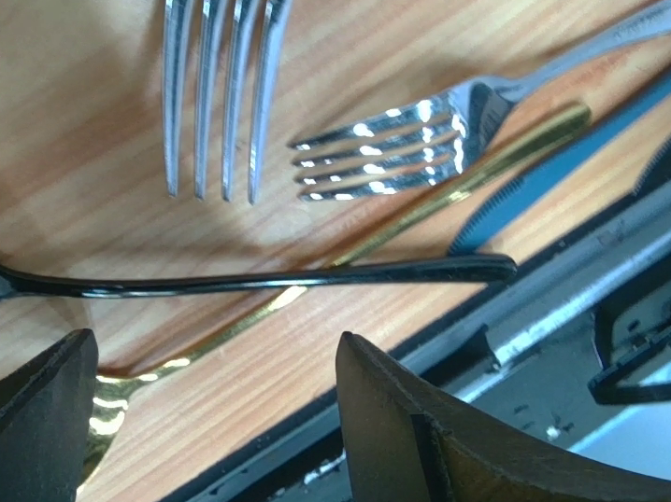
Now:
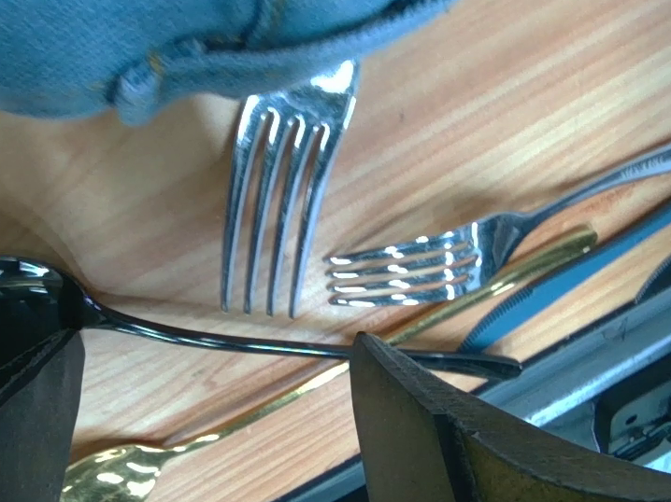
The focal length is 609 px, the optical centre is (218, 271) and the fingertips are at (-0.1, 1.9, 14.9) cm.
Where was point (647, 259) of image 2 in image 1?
[645, 142]
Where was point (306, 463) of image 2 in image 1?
[291, 390]
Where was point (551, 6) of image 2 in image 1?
out of view
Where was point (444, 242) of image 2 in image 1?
[420, 113]
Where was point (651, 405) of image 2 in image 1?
[654, 309]
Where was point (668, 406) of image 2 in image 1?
out of view
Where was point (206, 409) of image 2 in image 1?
[172, 331]
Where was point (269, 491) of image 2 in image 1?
[253, 424]
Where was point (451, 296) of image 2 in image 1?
[434, 181]
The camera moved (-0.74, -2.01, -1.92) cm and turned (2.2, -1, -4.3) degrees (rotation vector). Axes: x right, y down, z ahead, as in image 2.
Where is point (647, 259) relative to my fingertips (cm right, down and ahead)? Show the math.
Match in image 1: (645, 142)
Lens distortion: small
Without the rotation = (645, 142) rotated by (-2.2, 1, 4.3) degrees = (666, 198)
Disparity in y = 198 - 259 = -61 px
Pixels from centre = 198 - 271 = -73 px
Depth = (focal length * move down - pixels from centre * move ahead) / disparity = (609 * (-2.01) - (-73) * (-1.92)) / (-61) = (-1224.09 - 140.16) / (-61) = -1364.25 / (-61) = 22.4 cm
Right of the camera: about 16.0 cm
Down from the camera: about -0.4 cm
Offset = (right, down, depth) - fingertips = (16.0, -0.4, 22.4) - (-0.1, 1.9, 14.9) = (16.1, -2.3, 7.5) cm
Between the fingers? no
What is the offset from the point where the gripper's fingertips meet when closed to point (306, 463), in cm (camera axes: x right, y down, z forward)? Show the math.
Match in image 1: (291, 390)
Lens distortion: small
Without the rotation = (291, 390) rotated by (-2.2, 1, 4.3) degrees = (292, 420)
Disparity in y = 420 - 463 = -43 px
Pixels from centre = 420 - 271 = 149 px
Depth = (focal length * move down - pixels from centre * move ahead) / disparity = (609 * (-2.01) - 149 * (-1.92)) / (-43) = (-1224.09 - (-286.08)) / (-43) = -938.01 / (-43) = 21.8 cm
Right of the camera = (x - centre x) * depth / focal length = (306 - 218) * 21.8 / 609 = 3.2 cm
Down from the camera = (y - centre y) * depth / focal length = (463 - 271) * 21.8 / 609 = 6.9 cm
Offset = (right, down, depth) - fingertips = (3.2, 6.9, 21.8) - (-0.1, 1.9, 14.9) = (3.3, 5.0, 6.9) cm
Between the fingers? no
